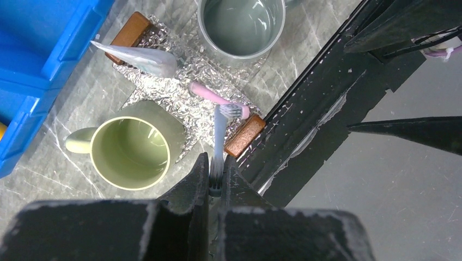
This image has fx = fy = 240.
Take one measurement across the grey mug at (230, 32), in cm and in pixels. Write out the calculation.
Real span ~ 8.6 cm
Edge pixels: (200, 32), (281, 32)
Apparent span = 281 - 200 = 81 px
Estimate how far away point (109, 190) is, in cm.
37.3
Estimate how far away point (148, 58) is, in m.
0.173
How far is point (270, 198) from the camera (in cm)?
38.9
